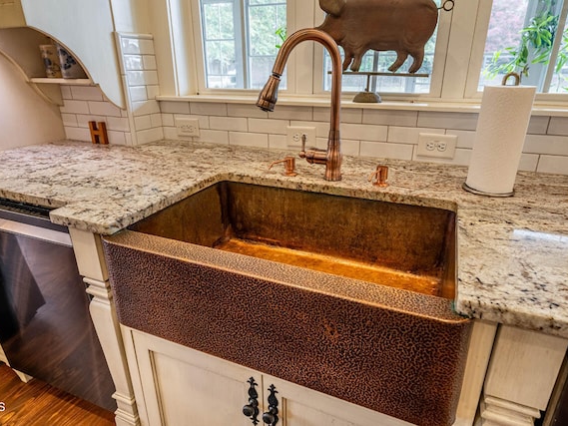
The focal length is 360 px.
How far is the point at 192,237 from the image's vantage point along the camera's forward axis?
3.60 ft

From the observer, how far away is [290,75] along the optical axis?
4.77 feet

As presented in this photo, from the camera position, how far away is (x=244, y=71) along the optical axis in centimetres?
155

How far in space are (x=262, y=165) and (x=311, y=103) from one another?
31cm

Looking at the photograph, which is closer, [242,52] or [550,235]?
[550,235]

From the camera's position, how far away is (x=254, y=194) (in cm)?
120

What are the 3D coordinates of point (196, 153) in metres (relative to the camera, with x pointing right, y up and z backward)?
(-0.35, 0.24, -1.45)

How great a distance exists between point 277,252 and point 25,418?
115cm

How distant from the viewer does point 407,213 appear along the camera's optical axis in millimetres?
1013

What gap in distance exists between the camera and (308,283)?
626 mm

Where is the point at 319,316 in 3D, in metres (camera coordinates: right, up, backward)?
(0.06, -0.18, -0.62)

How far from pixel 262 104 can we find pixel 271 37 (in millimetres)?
644

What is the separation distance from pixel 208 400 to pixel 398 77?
1.21 meters

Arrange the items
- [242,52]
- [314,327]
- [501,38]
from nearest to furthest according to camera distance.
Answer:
[314,327] → [501,38] → [242,52]

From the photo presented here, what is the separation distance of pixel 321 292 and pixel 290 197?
0.58 metres

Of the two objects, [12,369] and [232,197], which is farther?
[12,369]

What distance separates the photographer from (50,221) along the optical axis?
0.94m

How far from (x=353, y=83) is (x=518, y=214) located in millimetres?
797

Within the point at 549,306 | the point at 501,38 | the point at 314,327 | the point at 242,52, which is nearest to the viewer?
the point at 549,306

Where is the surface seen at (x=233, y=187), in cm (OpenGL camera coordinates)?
(-17, 9, -122)

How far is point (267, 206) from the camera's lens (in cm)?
120

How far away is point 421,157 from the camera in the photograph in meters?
1.26

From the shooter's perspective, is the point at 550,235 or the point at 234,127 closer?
the point at 550,235
